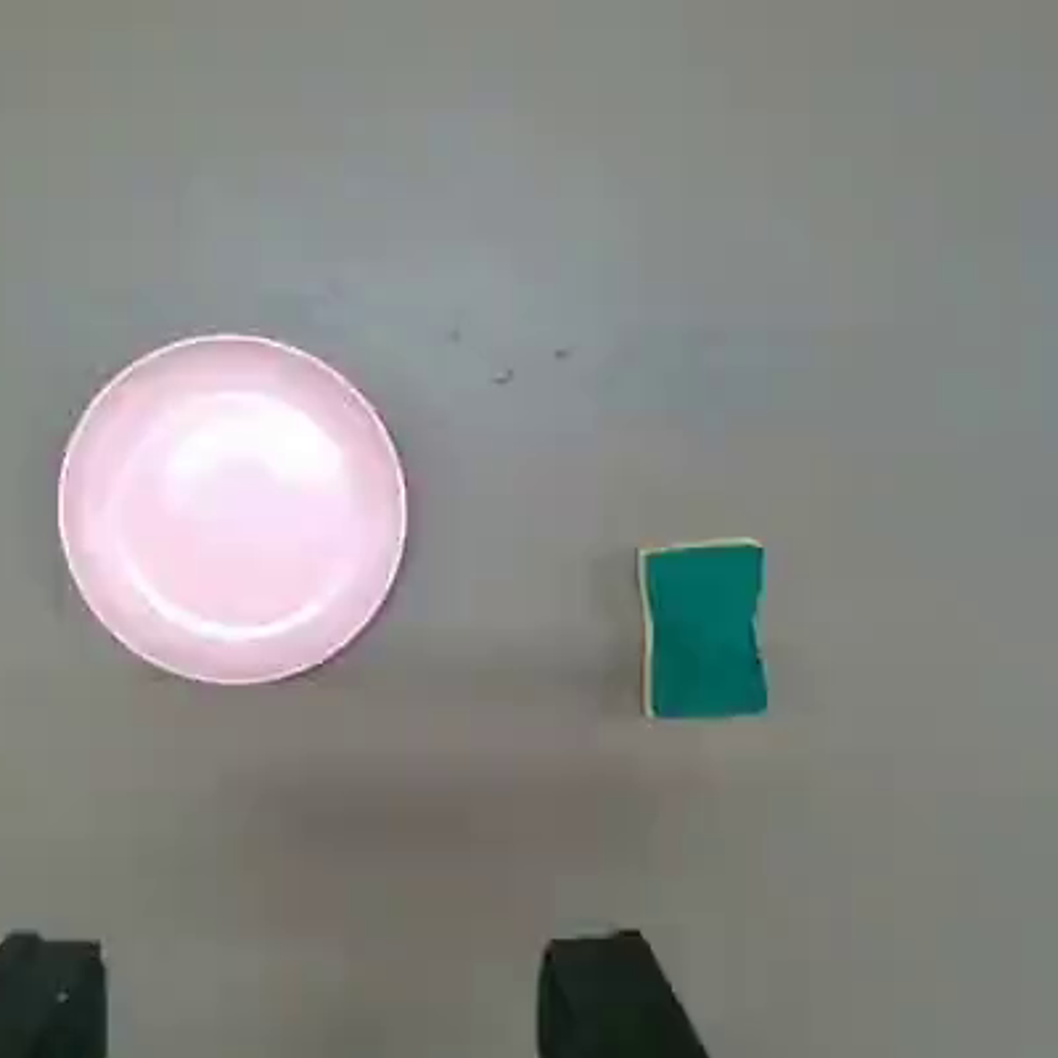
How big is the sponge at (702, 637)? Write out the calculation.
True size ≈ 10.3 cm
Edges: (700, 543), (704, 718)
Size in the image = √((704 − 700)² + (718 − 543)²) = 175 px
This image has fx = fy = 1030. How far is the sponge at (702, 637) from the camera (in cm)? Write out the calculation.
Depth = focal length × true size ÷ size in the image = 1030 × 10.3 ÷ 175 = 60.6 cm
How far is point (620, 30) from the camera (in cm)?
55.9
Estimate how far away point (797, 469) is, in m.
0.60
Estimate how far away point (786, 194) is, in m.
0.57
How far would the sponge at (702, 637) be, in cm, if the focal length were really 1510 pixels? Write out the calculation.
Depth = focal length × true size ÷ size in the image = 1510 × 10.3 ÷ 175 = 88.9 cm
